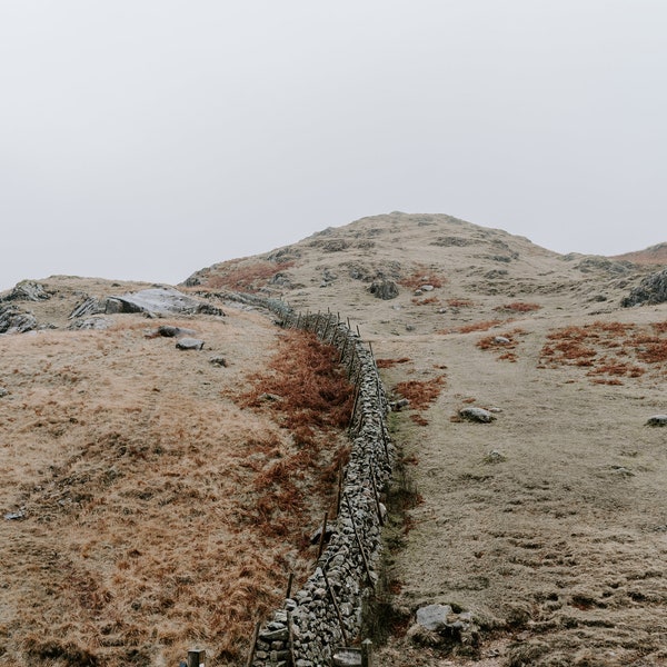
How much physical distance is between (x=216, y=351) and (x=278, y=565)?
67.0 ft

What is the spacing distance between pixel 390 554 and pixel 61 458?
13.8 m

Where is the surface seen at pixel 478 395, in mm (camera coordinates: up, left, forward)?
(-3541, -8327, 25188)

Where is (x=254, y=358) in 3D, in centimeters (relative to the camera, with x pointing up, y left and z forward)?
(-182, 577, 3184)

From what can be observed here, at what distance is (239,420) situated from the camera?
72.4 feet

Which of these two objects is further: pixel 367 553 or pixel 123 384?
pixel 123 384

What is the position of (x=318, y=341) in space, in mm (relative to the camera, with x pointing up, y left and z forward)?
(-706, 1271, 37156)

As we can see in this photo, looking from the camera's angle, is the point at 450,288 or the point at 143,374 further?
the point at 450,288

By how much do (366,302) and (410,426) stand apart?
41.1m

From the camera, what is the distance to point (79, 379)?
83.6 feet

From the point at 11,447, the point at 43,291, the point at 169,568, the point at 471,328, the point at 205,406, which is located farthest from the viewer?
the point at 43,291

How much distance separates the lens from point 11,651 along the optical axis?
1035cm

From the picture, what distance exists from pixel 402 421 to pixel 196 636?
1432cm

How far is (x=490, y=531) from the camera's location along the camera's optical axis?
1399 centimetres

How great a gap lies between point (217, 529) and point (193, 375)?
13.6m

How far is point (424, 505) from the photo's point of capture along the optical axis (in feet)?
54.2

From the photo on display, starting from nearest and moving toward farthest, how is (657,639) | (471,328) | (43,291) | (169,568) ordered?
(657,639)
(169,568)
(471,328)
(43,291)

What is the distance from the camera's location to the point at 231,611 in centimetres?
1195

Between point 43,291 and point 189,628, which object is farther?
point 43,291

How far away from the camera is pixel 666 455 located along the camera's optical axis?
55.3 ft

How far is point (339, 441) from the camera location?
2170 cm

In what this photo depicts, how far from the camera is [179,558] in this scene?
13781 millimetres

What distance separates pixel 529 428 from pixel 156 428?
17.5 m
